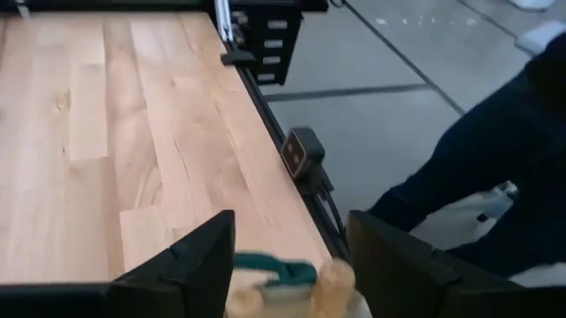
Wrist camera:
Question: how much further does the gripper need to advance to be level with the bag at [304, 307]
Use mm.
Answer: 26

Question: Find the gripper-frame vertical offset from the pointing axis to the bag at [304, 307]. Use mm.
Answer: down: 61

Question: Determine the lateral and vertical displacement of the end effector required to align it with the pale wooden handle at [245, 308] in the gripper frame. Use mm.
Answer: left: 20, down: 53

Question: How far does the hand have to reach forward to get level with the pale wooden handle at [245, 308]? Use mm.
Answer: 16

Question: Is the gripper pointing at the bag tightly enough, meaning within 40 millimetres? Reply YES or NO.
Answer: NO

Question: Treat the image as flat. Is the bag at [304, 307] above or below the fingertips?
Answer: below

